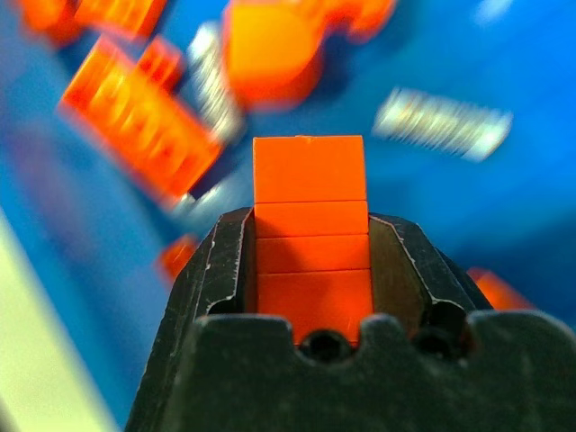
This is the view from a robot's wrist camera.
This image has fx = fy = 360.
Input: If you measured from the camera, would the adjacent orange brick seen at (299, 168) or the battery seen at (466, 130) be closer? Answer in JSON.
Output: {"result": "adjacent orange brick"}
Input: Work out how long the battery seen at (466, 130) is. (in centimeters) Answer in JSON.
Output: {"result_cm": 4.9}
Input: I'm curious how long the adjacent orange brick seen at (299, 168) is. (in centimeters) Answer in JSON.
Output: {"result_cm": 3.3}
